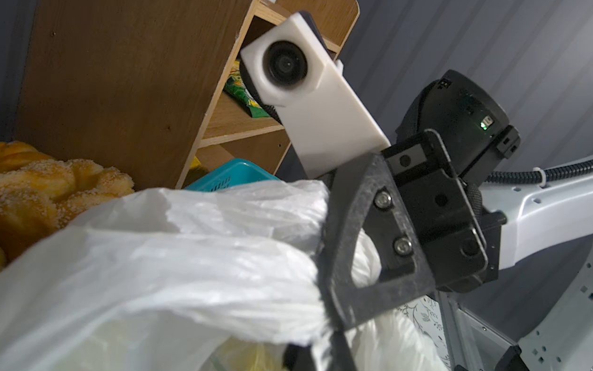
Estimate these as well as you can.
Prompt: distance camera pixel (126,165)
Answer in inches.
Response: Its depth is about 15.8 inches.

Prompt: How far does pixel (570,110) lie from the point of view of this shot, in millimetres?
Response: Somewhere near 564 millimetres.

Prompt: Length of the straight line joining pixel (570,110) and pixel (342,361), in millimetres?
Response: Looks like 730 millimetres.

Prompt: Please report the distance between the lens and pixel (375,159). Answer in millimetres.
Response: The depth is 141 millimetres.

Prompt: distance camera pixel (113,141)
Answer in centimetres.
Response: That's 40.2 centimetres.

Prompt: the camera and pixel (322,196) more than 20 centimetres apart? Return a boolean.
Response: False

